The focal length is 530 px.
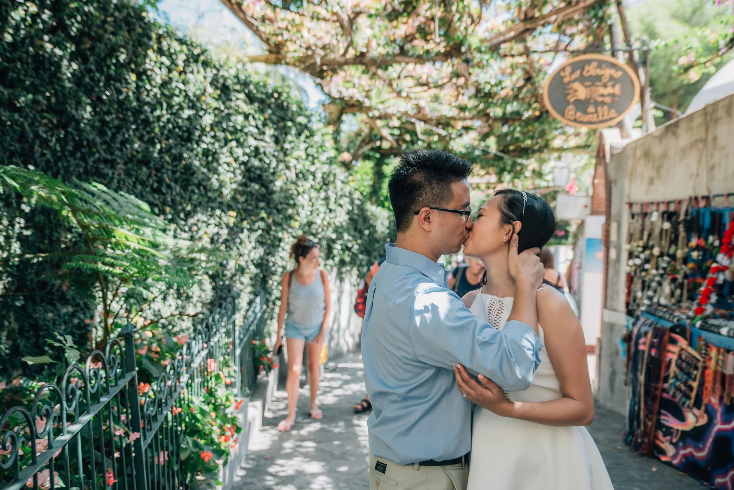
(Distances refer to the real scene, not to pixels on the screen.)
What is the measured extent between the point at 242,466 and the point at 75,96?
3.61 metres

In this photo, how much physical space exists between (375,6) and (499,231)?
7741 mm

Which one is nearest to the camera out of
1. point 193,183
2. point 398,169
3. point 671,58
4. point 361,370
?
point 398,169

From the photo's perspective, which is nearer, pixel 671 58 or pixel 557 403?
pixel 557 403

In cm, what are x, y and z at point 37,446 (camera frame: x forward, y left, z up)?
(215, 134, -82)

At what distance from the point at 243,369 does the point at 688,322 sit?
14.2 ft

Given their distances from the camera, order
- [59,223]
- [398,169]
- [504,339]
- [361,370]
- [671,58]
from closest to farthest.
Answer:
[504,339] → [398,169] → [59,223] → [361,370] → [671,58]

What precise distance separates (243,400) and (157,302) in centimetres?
133

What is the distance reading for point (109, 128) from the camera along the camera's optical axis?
16.4 feet

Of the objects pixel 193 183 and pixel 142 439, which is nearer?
pixel 142 439

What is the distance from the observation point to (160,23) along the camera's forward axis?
5.43 metres

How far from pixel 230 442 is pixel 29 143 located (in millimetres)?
2970

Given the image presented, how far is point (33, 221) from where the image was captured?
4475 millimetres

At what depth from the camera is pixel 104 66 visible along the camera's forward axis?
4.90 m

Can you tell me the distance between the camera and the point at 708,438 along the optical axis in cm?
436

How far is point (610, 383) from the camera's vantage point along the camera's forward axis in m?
6.86

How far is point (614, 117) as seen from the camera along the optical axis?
771cm

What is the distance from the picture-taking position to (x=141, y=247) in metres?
3.44

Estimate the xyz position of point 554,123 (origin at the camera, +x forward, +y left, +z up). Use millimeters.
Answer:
(11657, -4122, 2668)

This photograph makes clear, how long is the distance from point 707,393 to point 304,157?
19.5ft

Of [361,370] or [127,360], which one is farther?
[361,370]

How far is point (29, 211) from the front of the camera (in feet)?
14.5

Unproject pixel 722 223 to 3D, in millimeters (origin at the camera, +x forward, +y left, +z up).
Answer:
(4755, -3188, 195)
